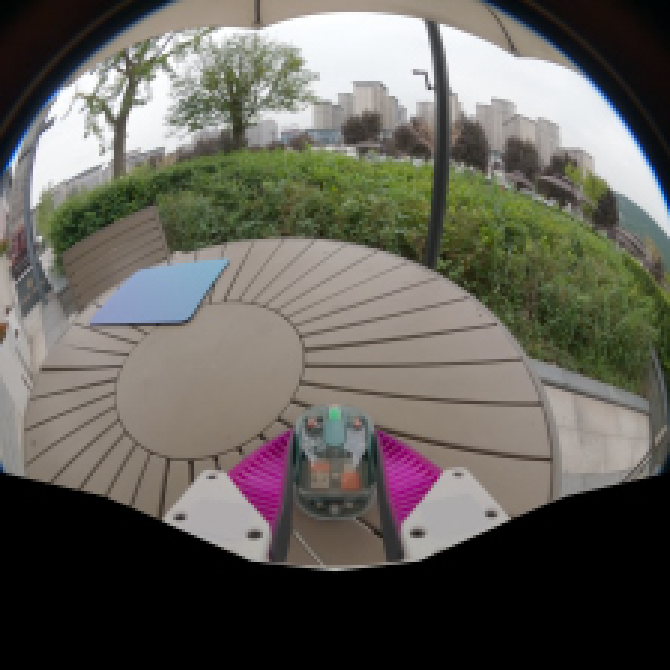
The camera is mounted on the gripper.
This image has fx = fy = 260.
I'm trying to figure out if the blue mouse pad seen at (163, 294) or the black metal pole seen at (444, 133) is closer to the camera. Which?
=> The blue mouse pad.
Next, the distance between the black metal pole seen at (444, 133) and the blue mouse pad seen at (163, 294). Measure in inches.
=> Approx. 33.0 inches.
